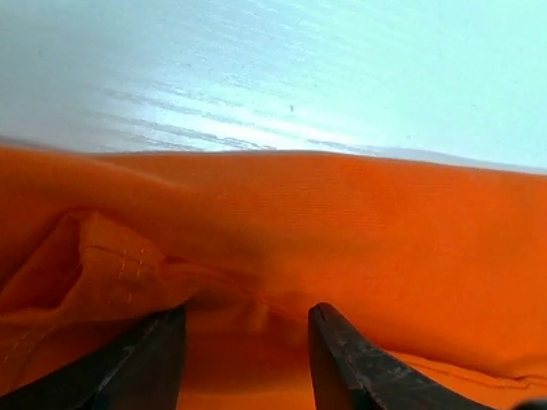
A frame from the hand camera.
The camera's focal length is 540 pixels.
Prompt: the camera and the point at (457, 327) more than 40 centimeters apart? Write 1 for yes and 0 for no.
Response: 0

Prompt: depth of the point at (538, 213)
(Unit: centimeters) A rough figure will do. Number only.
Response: 21

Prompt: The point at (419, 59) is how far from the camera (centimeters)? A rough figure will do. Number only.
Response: 17

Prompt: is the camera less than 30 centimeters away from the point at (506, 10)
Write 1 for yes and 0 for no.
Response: 1

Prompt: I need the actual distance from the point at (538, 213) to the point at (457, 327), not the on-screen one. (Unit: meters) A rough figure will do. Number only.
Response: 0.06

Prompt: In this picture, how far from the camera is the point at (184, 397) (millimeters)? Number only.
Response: 150

